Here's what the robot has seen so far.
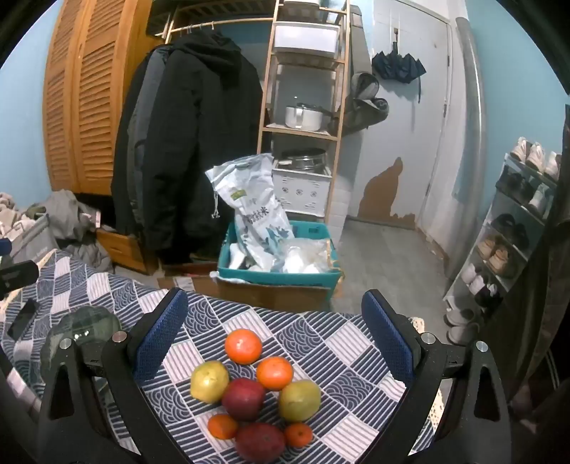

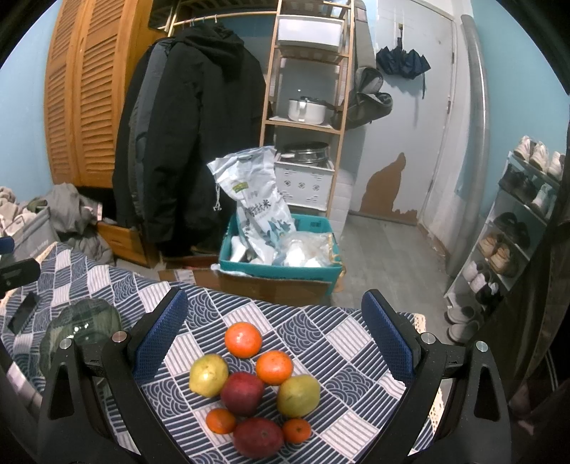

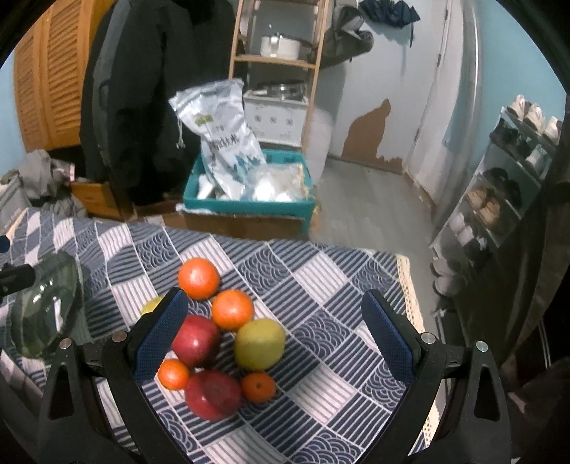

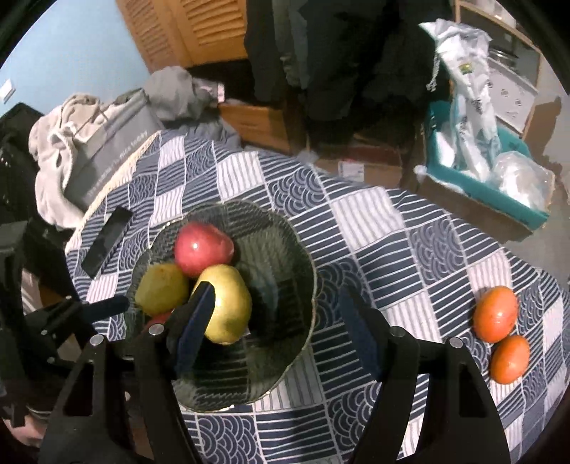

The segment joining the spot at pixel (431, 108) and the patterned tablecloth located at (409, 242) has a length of 39 centimetres.
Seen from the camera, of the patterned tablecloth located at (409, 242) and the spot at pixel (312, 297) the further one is the patterned tablecloth located at (409, 242).
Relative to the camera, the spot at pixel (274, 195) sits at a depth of 31 centimetres.
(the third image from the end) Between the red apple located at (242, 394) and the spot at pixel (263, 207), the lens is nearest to the red apple located at (242, 394).
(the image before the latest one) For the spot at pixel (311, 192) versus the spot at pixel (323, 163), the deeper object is the spot at pixel (323, 163).
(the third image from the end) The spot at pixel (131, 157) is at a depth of 58 centimetres.
